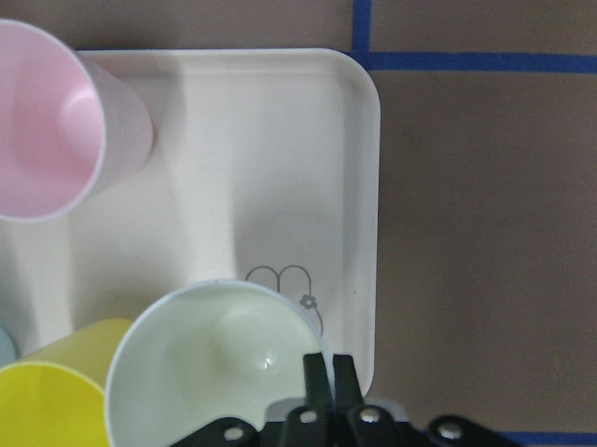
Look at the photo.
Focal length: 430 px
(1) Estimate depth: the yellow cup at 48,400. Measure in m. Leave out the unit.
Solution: 0.244
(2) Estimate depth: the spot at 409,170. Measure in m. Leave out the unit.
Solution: 0.256
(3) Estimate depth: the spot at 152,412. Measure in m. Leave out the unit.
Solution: 0.179
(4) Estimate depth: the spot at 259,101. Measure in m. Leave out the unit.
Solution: 0.248
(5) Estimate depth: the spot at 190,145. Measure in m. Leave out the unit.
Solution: 0.254
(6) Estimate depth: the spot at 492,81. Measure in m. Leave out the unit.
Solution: 0.245
